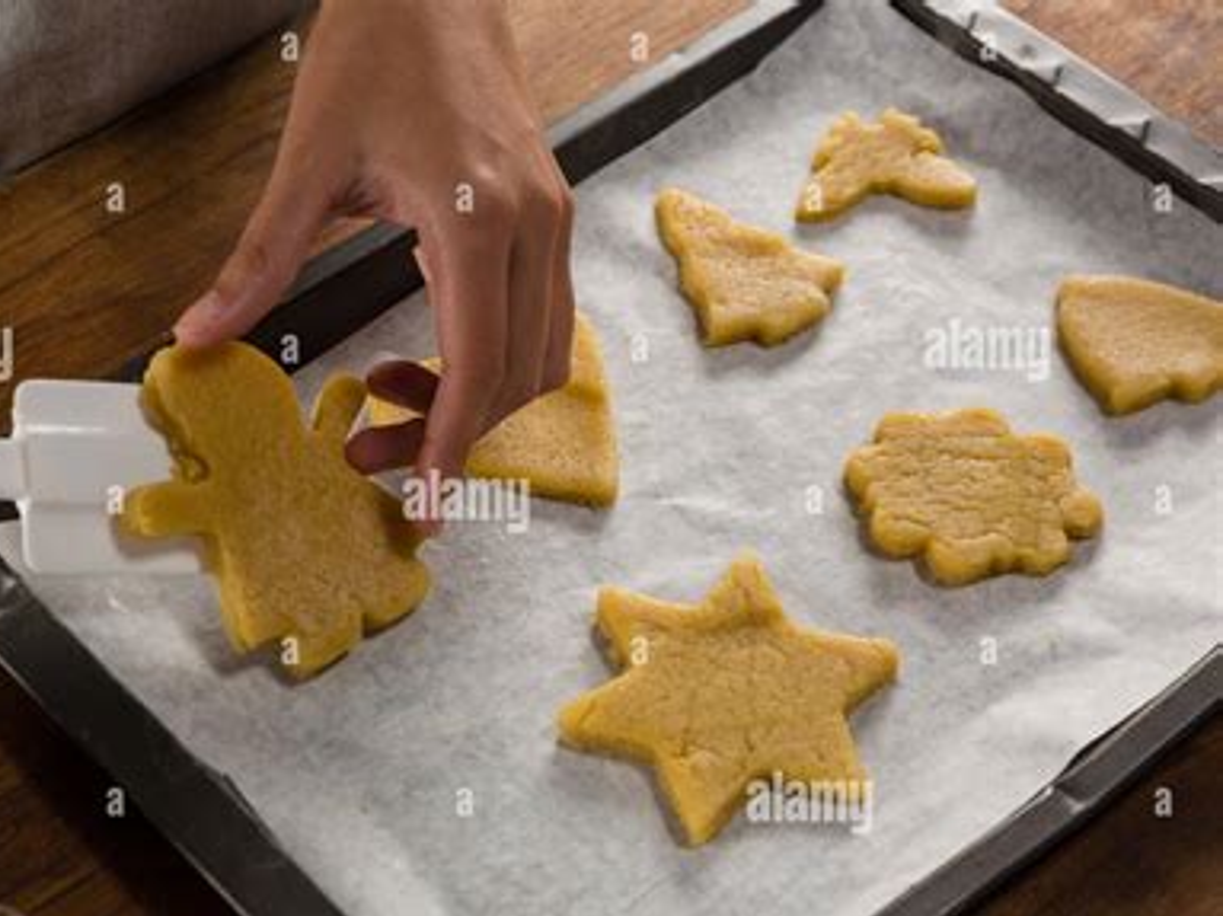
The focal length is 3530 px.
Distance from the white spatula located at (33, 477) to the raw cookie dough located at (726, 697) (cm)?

21.5cm

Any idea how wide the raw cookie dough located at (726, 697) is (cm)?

9.5cm

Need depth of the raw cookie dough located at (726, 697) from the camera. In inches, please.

41.3in

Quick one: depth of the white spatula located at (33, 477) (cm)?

100.6cm

